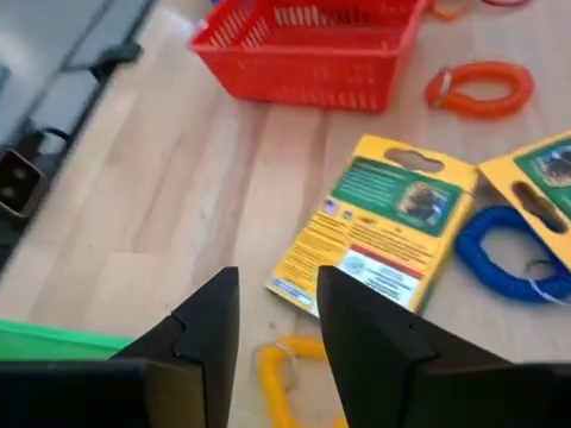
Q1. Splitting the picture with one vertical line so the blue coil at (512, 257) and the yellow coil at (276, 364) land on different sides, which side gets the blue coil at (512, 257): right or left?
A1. Right.

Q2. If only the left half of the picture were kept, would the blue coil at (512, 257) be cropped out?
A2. Yes.

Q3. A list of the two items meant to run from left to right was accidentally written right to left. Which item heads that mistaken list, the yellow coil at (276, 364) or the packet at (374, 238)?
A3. The packet.

